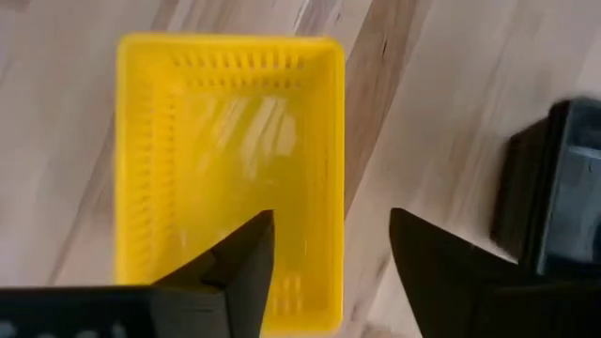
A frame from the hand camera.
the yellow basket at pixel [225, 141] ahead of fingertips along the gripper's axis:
0.117 m
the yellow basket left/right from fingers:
Left by 0.068 m
